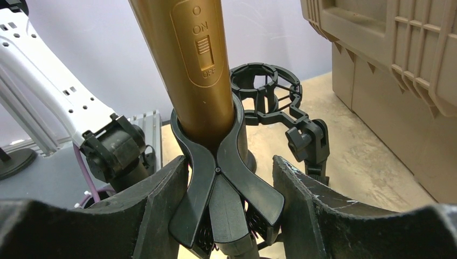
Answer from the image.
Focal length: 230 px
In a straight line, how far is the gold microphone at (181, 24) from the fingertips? 91 millimeters.
